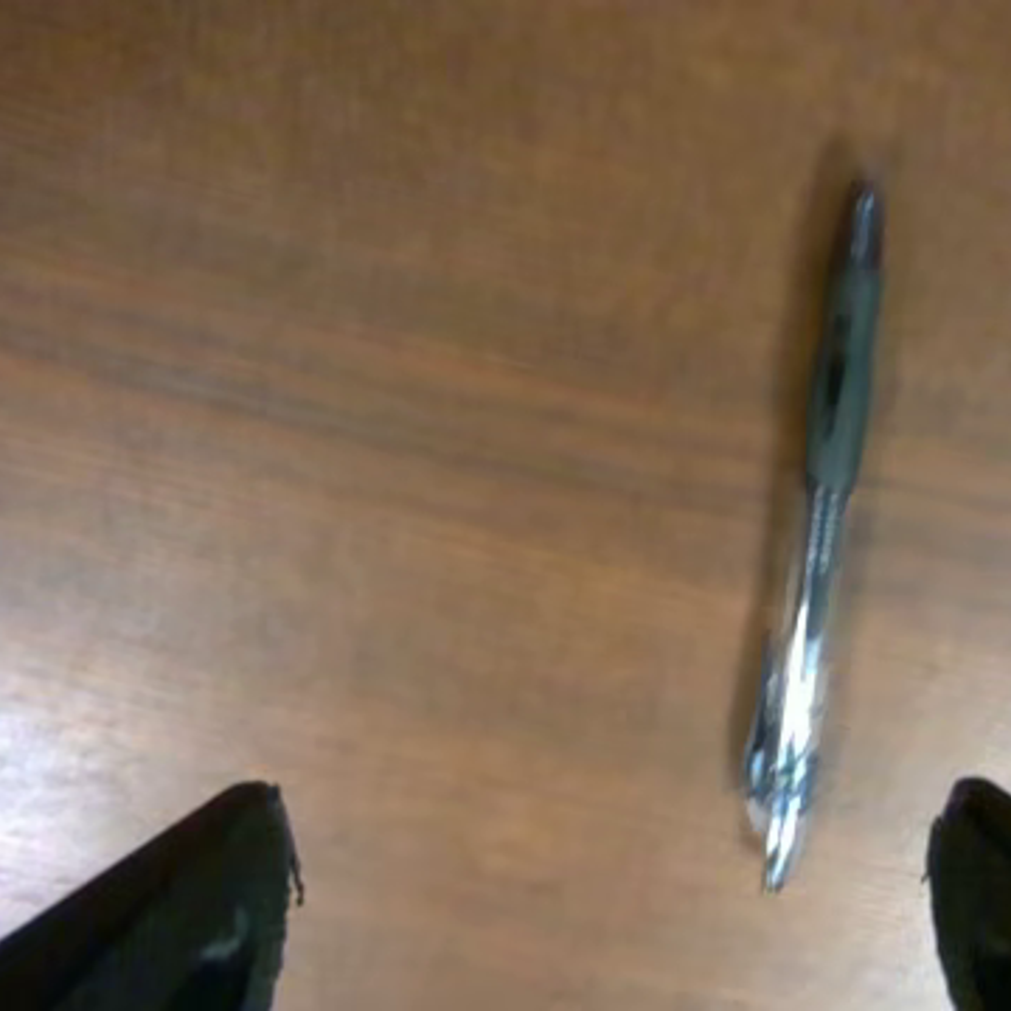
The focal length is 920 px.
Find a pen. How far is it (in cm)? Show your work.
Position in the image: (810, 534)
Edges: (764, 873), (868, 185)
Size in pixels = √((868 - 764)² + (873 - 185)²) = 696 px
Actual size ≈ 14.1 cm
Distance from the camera = focal length · actual size / size in pixels = 920 · 14.1 / 696 = 18.6 cm
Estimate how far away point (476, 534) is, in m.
0.181
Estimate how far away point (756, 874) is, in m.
0.198
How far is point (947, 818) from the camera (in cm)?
9.3
